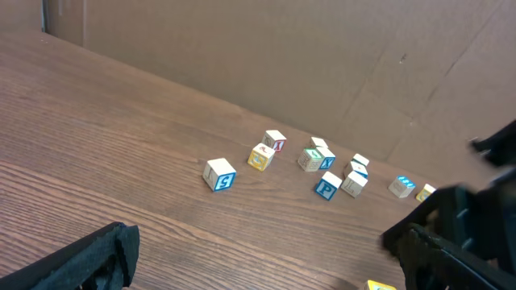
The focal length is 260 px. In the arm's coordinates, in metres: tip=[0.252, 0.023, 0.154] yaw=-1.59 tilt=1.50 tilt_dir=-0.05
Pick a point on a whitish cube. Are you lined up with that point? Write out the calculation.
Whitish cube: pixel (326, 188)
Going straight down, the gripper lands: below the picture
Error right in the picture: about 0.172 m
Error up in the picture: about 0.265 m
Picture right, in the arm's axes = (cos(yaw), sin(yaw)) = (cos(-1.59), sin(-1.59)) = (-0.019, -1.000)
Picture up, in the arm's axes = (-sin(yaw), cos(yaw)) = (1.000, -0.019)
Move = error right * picture right + error up * picture up = 0.172 * (-0.019, -1.000) + 0.265 * (1.000, -0.019) = (0.262, -0.177) m
Target = tip + move = (0.252, 0.023) + (0.262, -0.177) = (0.514, -0.154) m
Distance to move = sqrt(0.262^2 + (-0.177)^2) = 0.316 m
Lined up (within 0.02 m)? 0.316 >= 0.02, so no
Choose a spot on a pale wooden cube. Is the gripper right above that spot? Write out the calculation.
Pale wooden cube: pixel (219, 174)
Going straight down, the gripper lands: below the picture
Error right in the picture: about -0.003 m
Error up in the picture: about 0.210 m
Picture right, in the arm's axes = (cos(yaw), sin(yaw)) = (cos(-1.59), sin(-1.59)) = (-0.019, -1.000)
Picture up, in the arm's axes = (-sin(yaw), cos(yaw)) = (1.000, -0.019)
Move = error right * picture right + error up * picture up = -0.003 * (-0.019, -1.000) + 0.210 * (1.000, -0.019) = (0.210, -0.001) m
Target = tip + move = (0.252, 0.023) + (0.210, -0.001) = (0.462, 0.022) m
Distance to move = sqrt(0.210^2 + (-0.001)^2) = 0.210 m
Lined up (within 0.02 m)? 0.210 >= 0.02, so no
